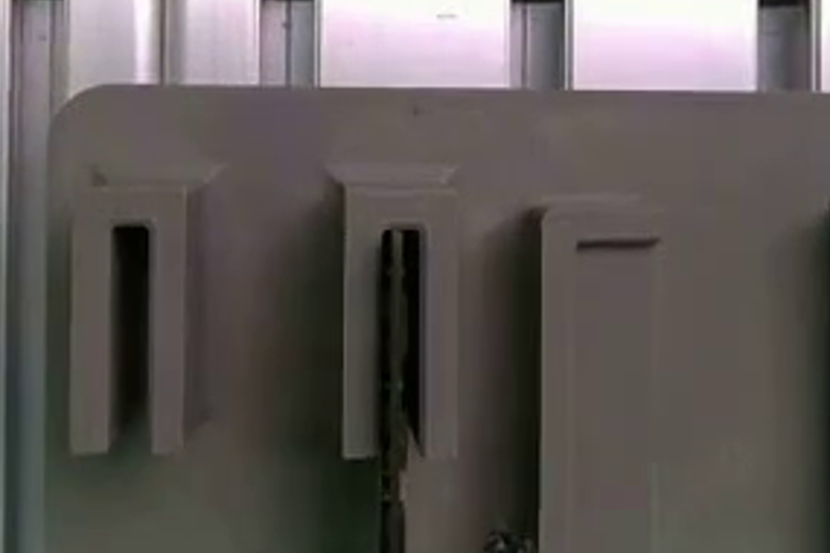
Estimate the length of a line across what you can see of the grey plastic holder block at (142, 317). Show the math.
Actual size ≈ 1.7 cm
Edge pixels: (71, 317), (196, 317)
Size in pixels = 196 - 71 = 125 px
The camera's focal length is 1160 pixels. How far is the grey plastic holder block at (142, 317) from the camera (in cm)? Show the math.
Depth = focal length · actual size / size in pixels = 1160 · 1.7 / 125 = 15.8 cm
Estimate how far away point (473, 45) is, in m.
0.18
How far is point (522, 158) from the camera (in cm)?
17.6
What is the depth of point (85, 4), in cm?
18.3
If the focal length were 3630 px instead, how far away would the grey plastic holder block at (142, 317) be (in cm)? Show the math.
Depth = focal length · actual size / size in pixels = 3630 · 1.7 / 125 = 49.4 cm
